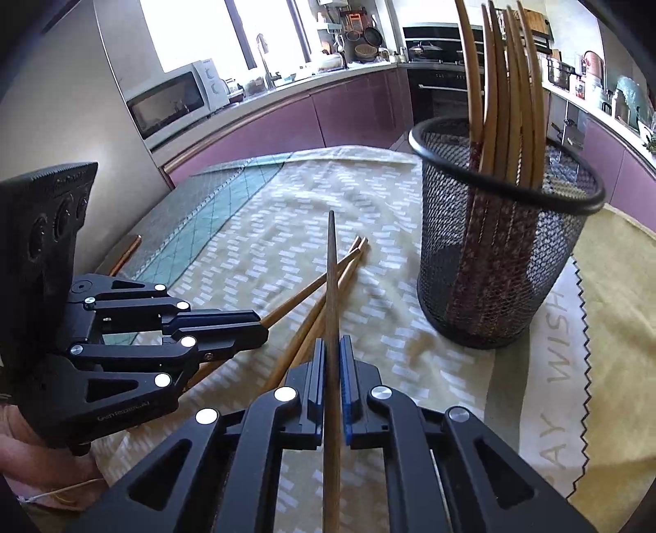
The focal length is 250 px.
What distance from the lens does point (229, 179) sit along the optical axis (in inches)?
13.94

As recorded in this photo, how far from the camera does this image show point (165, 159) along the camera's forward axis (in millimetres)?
493

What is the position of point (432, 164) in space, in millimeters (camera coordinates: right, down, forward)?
(34, -39, 71)

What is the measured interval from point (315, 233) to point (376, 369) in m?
0.143

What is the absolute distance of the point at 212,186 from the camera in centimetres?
35.8

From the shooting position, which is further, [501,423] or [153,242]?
[153,242]

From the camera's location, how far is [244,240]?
23.2 centimetres

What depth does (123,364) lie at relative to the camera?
0.080m

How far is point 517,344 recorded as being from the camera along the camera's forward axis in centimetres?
11.2

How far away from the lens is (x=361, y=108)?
1256mm

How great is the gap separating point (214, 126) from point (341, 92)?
83.2 centimetres

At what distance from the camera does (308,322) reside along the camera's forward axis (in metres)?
0.154

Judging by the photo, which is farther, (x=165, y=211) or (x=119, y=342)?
(x=165, y=211)

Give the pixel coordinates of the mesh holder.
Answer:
[504, 254]

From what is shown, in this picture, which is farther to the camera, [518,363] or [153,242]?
[153,242]

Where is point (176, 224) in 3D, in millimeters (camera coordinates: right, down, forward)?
(-218, -84, 306)

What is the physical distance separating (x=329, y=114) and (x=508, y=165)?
1207 millimetres

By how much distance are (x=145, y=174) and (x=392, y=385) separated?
0.583 m
